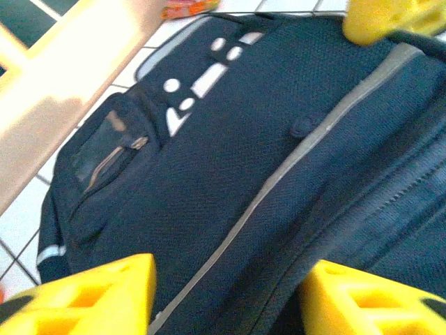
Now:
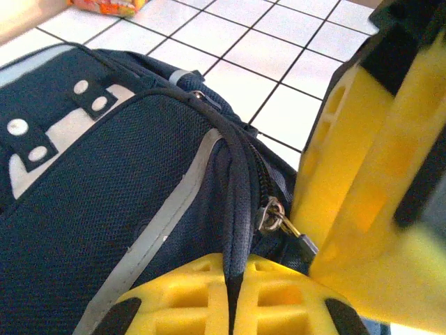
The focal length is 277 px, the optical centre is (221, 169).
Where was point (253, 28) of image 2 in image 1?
out of view
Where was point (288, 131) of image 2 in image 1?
hidden
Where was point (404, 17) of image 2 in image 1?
out of view
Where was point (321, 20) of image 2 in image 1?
out of view
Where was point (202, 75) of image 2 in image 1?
hidden
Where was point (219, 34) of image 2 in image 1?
out of view
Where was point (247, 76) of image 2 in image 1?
hidden
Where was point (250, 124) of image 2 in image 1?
hidden
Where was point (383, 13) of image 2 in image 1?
out of view
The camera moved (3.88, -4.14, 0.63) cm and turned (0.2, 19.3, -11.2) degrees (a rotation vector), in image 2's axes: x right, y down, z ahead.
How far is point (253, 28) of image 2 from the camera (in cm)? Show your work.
Match in image 1: out of view, so can't triangulate
Estimated depth ≈ 47.2 cm
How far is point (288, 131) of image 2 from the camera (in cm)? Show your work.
Match in image 1: hidden, so can't triangulate
Estimated depth ≈ 35.1 cm
